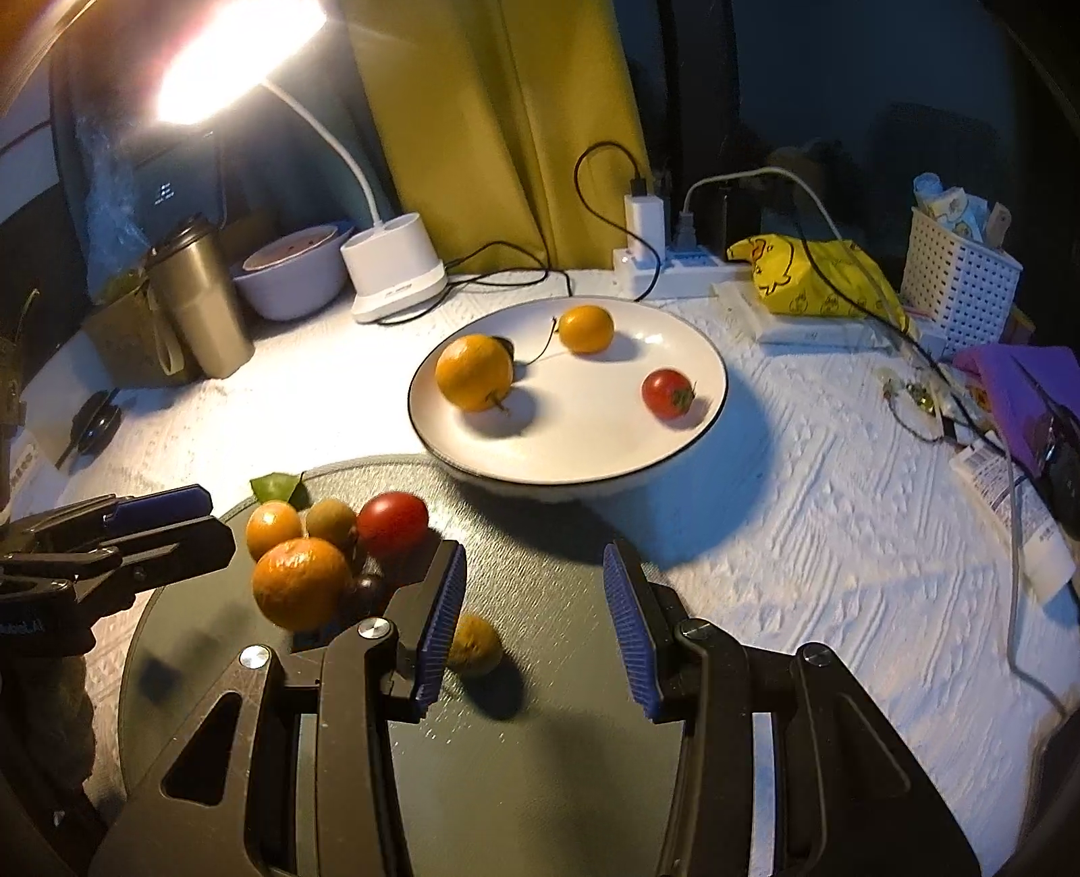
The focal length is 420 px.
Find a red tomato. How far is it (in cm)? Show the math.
Pixel: (667, 393)
Opposite edges: (650, 412), (685, 376)
Span in the image = √((685 - 650)² + (412 - 376)²) = 50 px
Physical span ≈ 2.6 cm
Distance from the camera = focal length · physical span / span in the image = 420 · 2.6 / 50 = 21.8 cm
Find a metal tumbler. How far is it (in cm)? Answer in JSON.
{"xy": [196, 307], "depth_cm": 28.0}
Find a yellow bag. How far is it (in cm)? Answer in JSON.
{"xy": [810, 276], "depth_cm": 22.7}
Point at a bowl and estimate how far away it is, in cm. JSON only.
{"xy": [291, 272], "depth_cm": 34.1}
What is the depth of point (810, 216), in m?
0.348
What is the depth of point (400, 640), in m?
0.074
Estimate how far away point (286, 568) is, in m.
0.134
